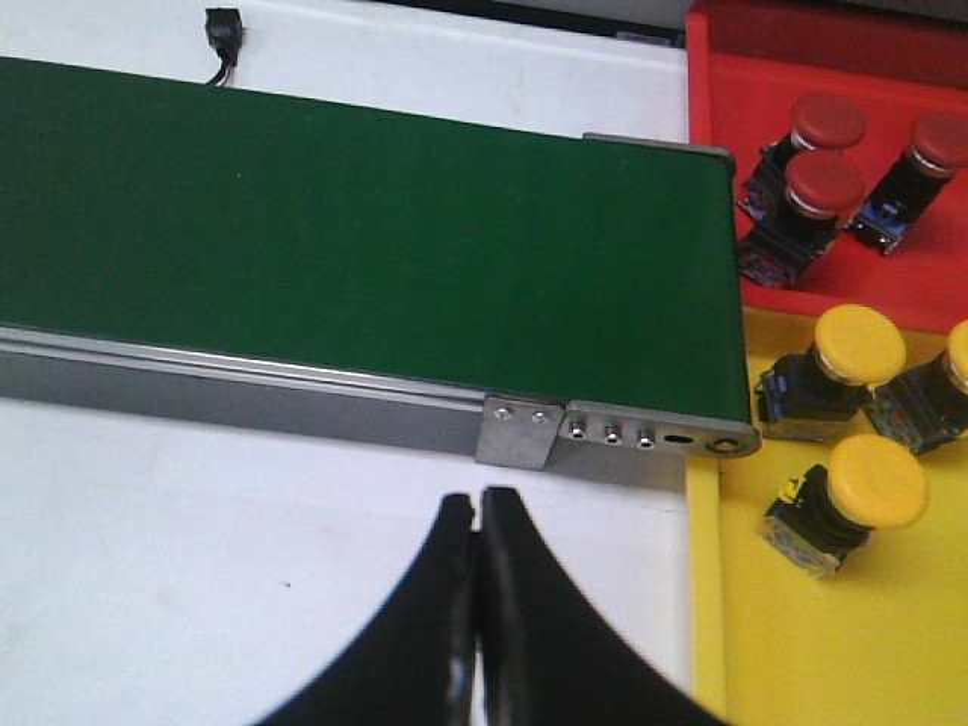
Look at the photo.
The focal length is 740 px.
If this photo were printed on thin paper, held up to a light and viewed from the back, on which side would the yellow tray seen at (865, 643) be: left or right?
Left
If someone looks at this photo as it is, which side, left or right, should they search for the yellow mushroom-head push button seen at (811, 392)?
Right
